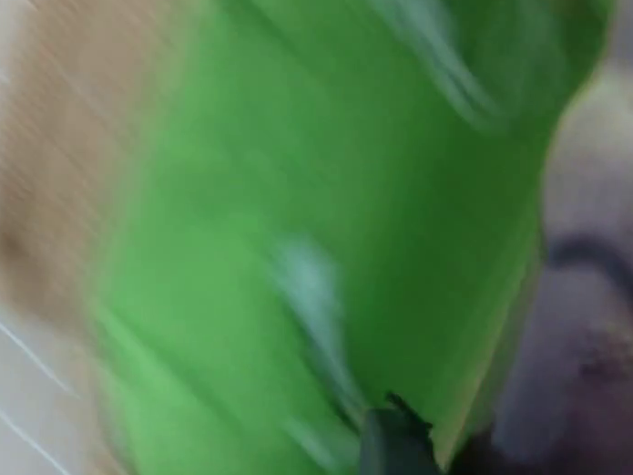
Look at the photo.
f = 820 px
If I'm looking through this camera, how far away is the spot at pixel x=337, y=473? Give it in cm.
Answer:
About 29.1 centimetres.
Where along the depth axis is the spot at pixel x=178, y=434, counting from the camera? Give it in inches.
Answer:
11.7 inches or so.
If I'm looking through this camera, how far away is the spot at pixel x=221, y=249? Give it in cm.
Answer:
It's 30.6 centimetres away.
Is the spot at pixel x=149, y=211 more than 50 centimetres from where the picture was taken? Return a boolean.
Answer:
false
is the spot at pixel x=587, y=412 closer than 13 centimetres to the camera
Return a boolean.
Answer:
true
